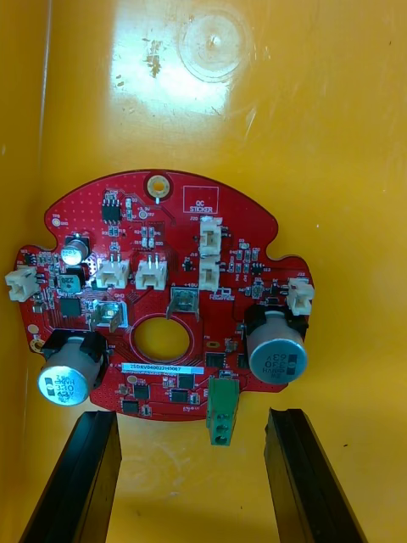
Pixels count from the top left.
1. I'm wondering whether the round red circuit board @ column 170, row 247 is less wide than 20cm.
Yes.
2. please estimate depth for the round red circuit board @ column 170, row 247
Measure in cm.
Approx. 9.5cm.
